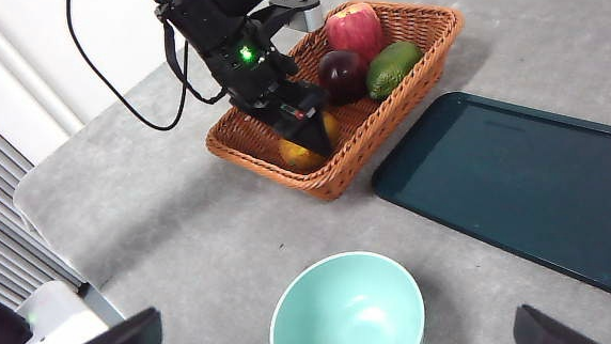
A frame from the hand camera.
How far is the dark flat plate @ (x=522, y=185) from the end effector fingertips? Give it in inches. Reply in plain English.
14.6 inches, roughly.
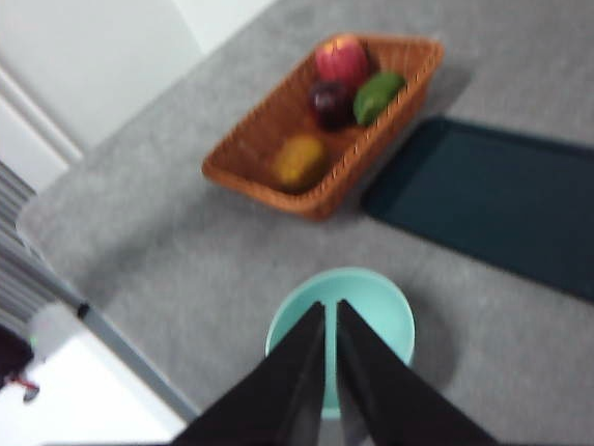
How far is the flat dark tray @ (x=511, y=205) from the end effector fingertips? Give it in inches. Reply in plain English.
14.7 inches, roughly.
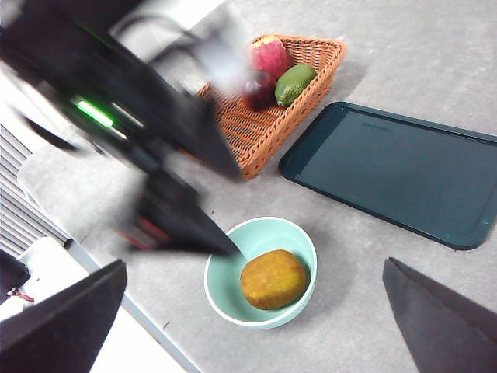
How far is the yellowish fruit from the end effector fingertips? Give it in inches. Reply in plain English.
9.6 inches, roughly.
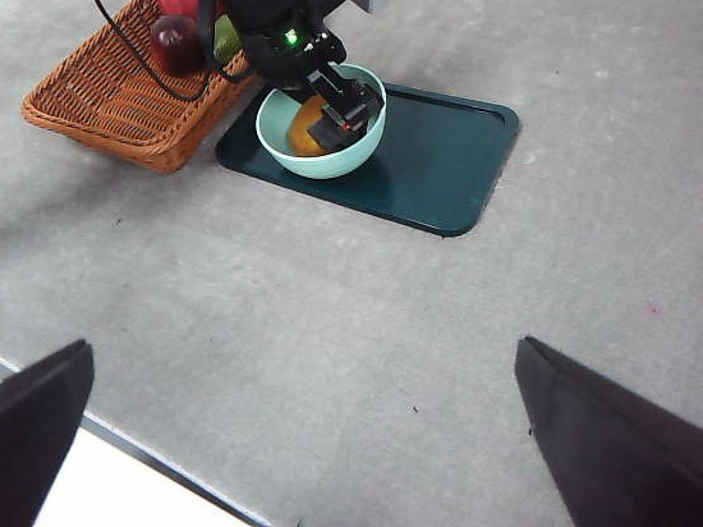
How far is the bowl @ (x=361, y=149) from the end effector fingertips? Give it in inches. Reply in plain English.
15.0 inches, roughly.
